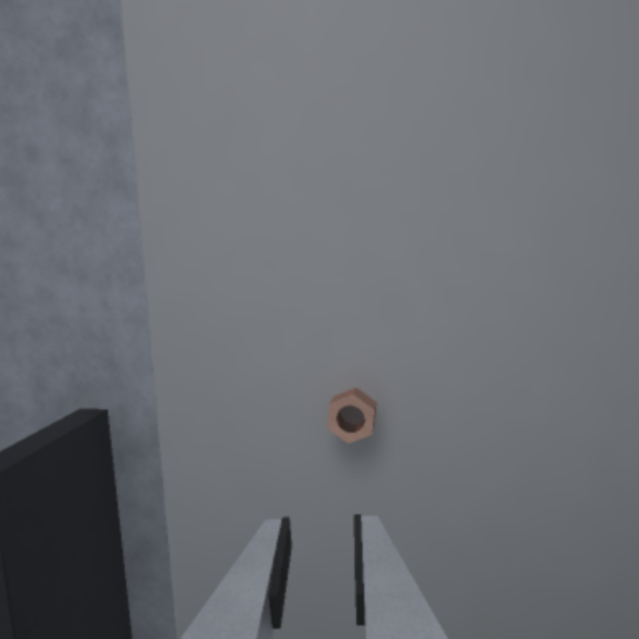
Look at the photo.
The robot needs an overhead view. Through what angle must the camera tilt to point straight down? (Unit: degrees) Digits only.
16
